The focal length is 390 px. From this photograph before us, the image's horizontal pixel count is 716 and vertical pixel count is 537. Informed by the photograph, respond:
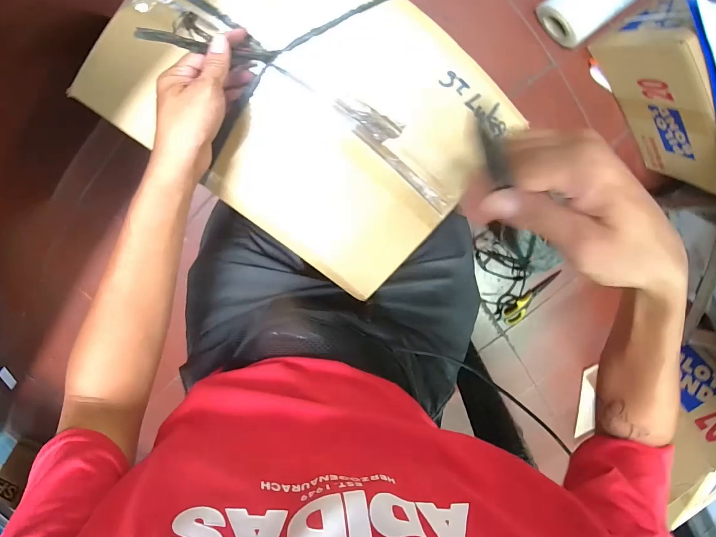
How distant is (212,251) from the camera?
19.62 inches

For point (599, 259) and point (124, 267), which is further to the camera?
point (124, 267)

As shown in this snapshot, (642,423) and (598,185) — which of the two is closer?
(598,185)

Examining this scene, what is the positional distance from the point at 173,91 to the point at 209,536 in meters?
0.319

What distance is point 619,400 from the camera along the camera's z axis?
250mm

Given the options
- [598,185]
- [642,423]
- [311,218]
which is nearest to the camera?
[598,185]

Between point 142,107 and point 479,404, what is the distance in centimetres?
62.0

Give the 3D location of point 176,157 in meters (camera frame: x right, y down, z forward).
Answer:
(-0.139, -0.092, 0.273)

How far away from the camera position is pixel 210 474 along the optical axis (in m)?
0.217

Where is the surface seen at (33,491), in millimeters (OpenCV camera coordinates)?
(-205, 134, 149)

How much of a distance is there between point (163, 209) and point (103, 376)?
5.74 inches

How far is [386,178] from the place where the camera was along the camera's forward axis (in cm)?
41.9

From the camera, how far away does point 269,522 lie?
0.609 feet

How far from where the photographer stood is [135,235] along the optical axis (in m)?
0.271

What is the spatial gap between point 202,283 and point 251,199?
5.63 inches

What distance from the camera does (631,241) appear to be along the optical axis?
0.161 m

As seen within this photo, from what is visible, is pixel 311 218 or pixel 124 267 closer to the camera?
pixel 124 267

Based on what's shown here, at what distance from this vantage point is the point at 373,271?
0.450 metres

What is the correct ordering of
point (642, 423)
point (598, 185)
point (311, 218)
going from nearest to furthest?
1. point (598, 185)
2. point (642, 423)
3. point (311, 218)

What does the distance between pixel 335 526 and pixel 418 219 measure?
327mm

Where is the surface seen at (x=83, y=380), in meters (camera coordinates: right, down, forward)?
(-0.226, 0.086, 0.252)

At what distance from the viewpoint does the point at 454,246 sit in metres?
0.542

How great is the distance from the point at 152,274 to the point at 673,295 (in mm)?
368
